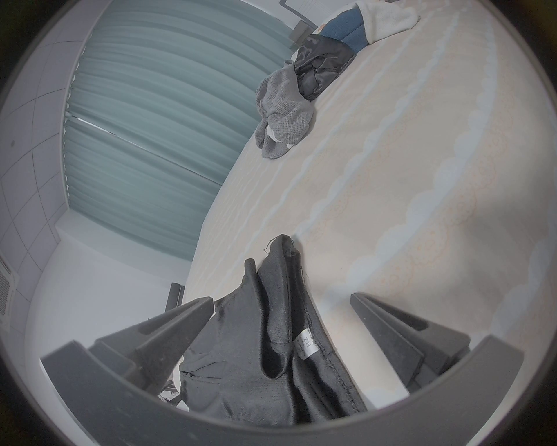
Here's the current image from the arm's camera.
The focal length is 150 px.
Tell me the distance from the viewpoint to the spot at pixel column 320, row 334. Round it. -> Around 9 cm.
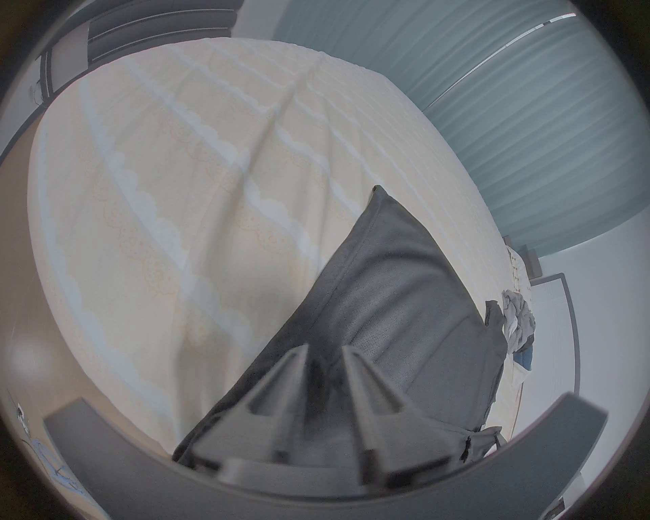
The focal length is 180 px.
Tell me the distance from the viewpoint to the spot at pixel column 200, row 372. Round it. -> Around 8 cm.
